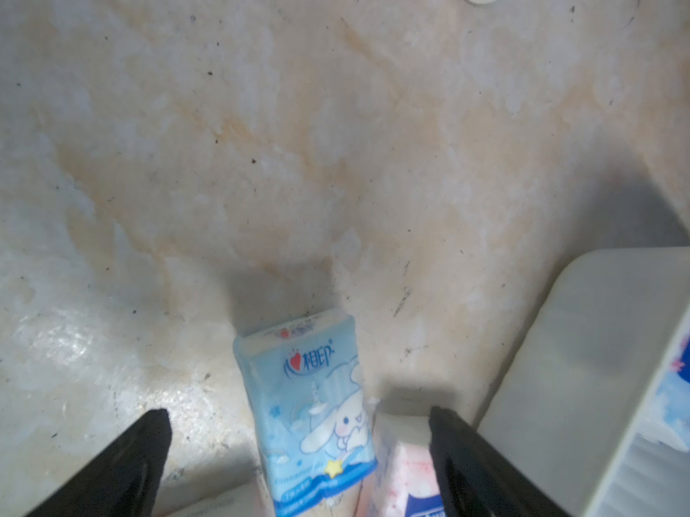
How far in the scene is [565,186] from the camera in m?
0.21

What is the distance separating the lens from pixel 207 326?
12.5 centimetres

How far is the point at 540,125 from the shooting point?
0.20 m

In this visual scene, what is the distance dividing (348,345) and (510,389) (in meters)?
0.12

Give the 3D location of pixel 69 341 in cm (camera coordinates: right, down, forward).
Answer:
(-11.3, 3.2, 10.4)

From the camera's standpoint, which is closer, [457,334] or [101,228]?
[101,228]

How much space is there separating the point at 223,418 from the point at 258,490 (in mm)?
40

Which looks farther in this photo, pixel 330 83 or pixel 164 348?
pixel 330 83

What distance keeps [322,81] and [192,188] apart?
0.253 feet

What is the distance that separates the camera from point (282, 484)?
107mm

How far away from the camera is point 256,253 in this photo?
0.13 m

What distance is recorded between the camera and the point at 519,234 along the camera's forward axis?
0.20 meters

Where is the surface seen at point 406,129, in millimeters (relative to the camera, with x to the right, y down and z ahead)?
(31, -64, 158)

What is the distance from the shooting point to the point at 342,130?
0.14 m

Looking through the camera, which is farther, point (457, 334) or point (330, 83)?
point (457, 334)

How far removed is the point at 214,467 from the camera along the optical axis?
13.1 cm

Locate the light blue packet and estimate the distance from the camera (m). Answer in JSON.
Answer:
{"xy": [303, 381], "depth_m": 0.110}

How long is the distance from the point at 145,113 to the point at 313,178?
0.08m
